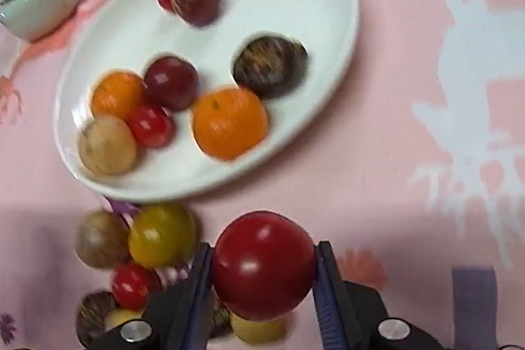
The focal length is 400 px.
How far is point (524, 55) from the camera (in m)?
0.21
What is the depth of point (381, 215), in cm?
21.0
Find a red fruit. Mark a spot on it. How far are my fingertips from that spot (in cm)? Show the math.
Where the fingertips would meet: pixel (270, 264), depth: about 12.9 cm
Red fruit: pixel (264, 265), depth: about 10.6 cm
Forward = object depth - fingertip depth = 10.6 - 12.9 = -2.3 cm
Right of the fingertips: about -0.2 cm
Down from the fingertips: about -0.6 cm
Total distance = sqrt(forward^2 + right^2 + down^2) = sqrt((-2.3)^2 + (-0.2)^2 + (-0.6)^2) = 2.4 cm
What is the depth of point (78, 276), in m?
0.27
